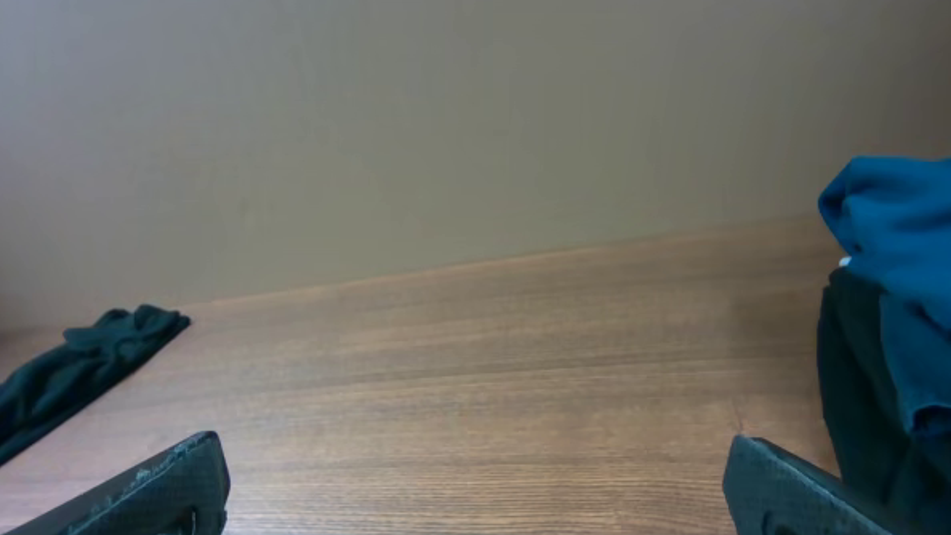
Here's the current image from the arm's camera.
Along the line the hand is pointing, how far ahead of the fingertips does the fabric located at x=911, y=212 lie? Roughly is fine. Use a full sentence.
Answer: Only counting the approach direction, the fabric located at x=911, y=212 is forward of the fingertip plane by 20 centimeters.
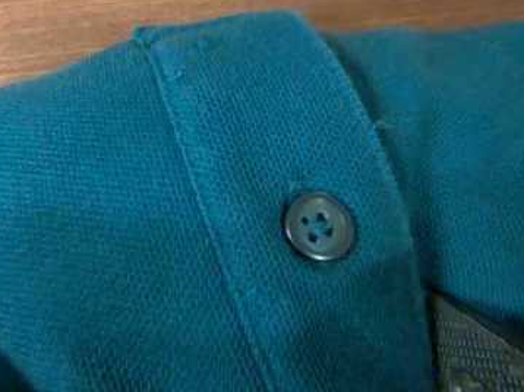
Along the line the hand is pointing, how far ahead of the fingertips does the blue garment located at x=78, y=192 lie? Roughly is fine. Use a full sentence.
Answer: Only counting the approach direction, the blue garment located at x=78, y=192 is forward of the fingertip plane by 1 centimeter.
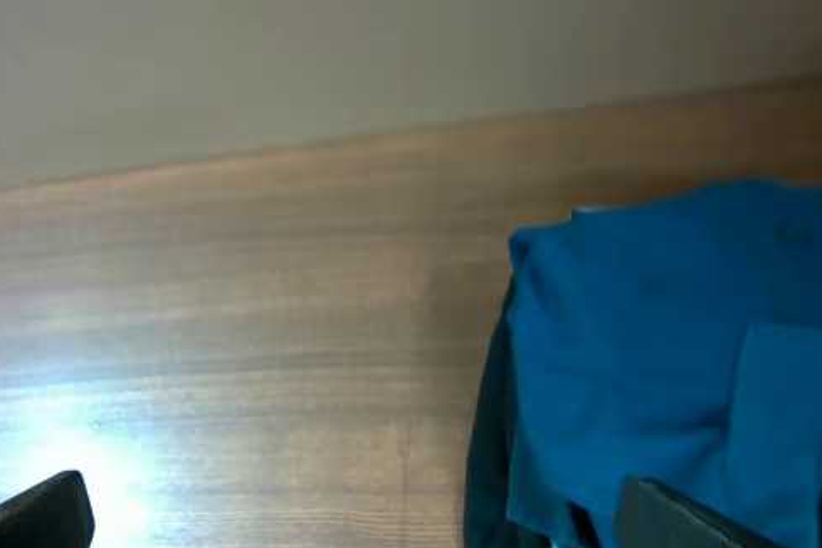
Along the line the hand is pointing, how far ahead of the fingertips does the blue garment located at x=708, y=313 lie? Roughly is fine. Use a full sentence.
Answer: Only counting the approach direction, the blue garment located at x=708, y=313 is forward of the fingertip plane by 20 centimeters.
